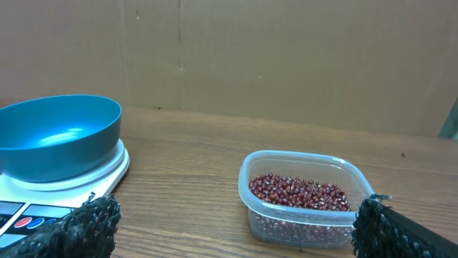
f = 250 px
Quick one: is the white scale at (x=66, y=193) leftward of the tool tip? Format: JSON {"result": true}
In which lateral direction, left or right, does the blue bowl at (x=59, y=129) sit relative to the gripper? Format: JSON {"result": "left"}
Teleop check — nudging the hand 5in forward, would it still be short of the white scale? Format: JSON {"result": true}
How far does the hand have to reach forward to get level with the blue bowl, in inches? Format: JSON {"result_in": 11.1}
